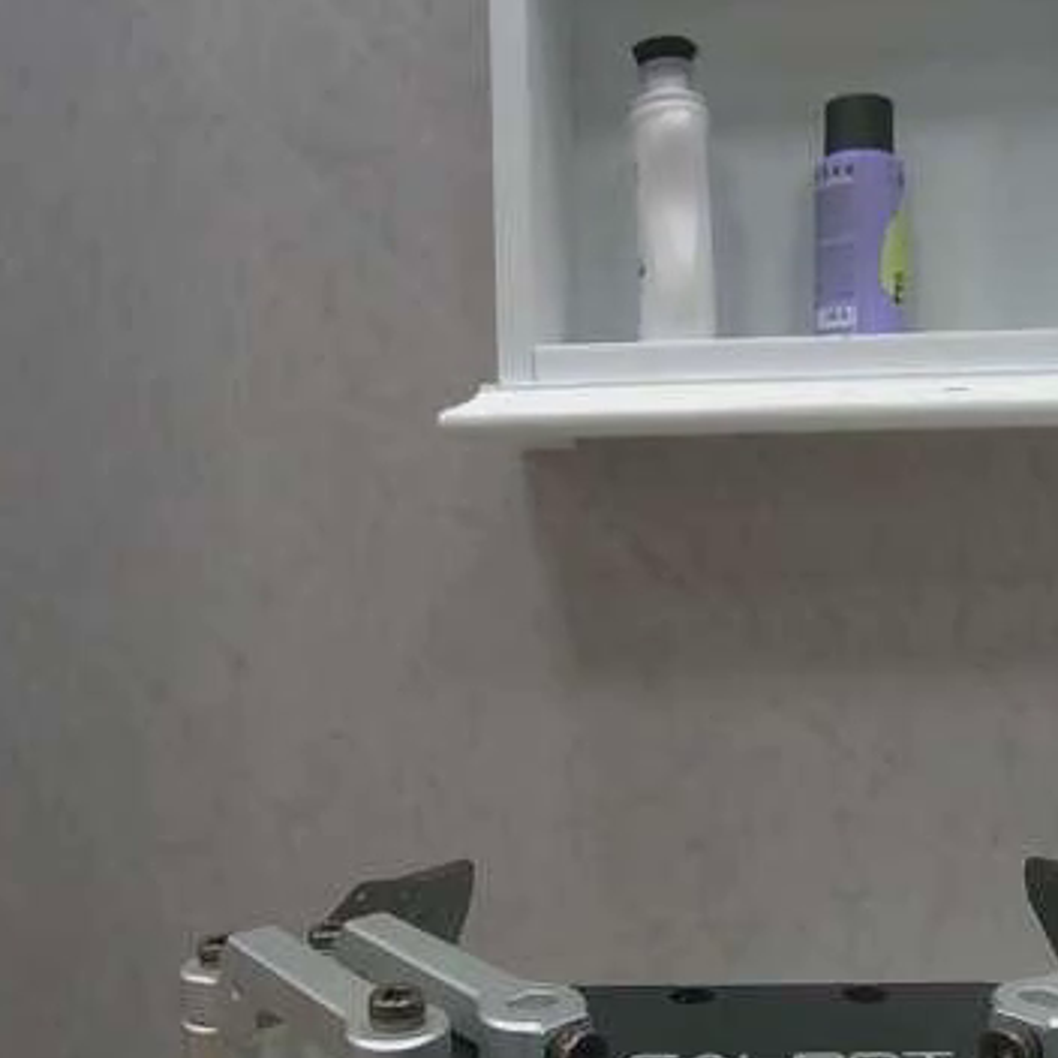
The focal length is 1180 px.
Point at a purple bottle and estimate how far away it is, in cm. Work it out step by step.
Location: (861, 266)
Edge pixels: (816, 213), (903, 213)
Size in pixels = 903 - 816 = 87 px
Real size ≈ 4.2 cm
Depth = focal length · real size / size in pixels = 1180 · 4.2 / 87 = 57.0 cm
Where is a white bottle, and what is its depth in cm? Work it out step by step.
Location: (668, 121)
Edge pixels: (635, 189), (707, 186)
Size in pixels = √((707 - 635)² + (189 - 186)²) = 72 px
Real size ≈ 3.5 cm
Depth = focal length · real size / size in pixels = 1180 · 3.5 / 72 = 57.4 cm
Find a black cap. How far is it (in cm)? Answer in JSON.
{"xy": [855, 115], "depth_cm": 56.8}
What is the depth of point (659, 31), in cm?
62.2
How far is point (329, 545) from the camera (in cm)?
68.0
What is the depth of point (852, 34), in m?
0.61
